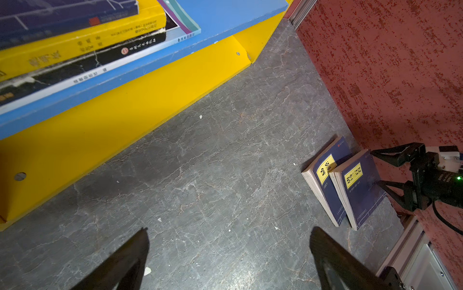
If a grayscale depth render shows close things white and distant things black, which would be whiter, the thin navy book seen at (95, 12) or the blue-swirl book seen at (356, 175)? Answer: the thin navy book
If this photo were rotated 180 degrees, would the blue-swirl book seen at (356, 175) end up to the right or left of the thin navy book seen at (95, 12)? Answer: left
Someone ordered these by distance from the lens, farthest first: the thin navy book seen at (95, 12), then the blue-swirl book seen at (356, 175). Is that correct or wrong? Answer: wrong
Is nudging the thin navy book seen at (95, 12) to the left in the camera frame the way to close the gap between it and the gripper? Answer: no
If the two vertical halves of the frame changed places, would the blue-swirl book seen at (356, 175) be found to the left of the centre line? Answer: yes
